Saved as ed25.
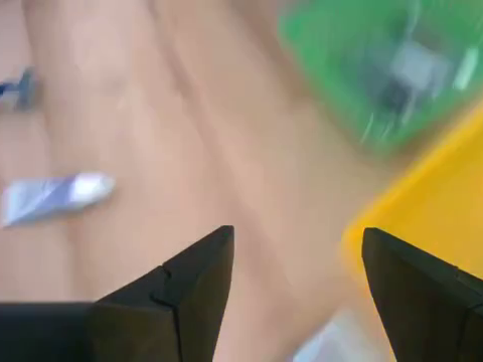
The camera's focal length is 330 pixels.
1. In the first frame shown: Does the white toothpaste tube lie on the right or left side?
left
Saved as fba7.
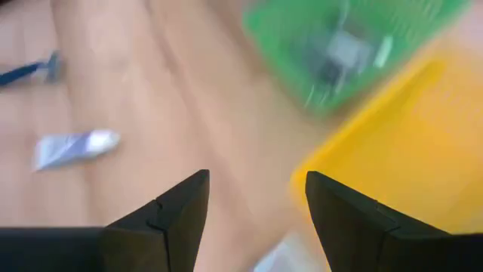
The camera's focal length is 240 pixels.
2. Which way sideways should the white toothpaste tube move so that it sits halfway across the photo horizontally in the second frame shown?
right
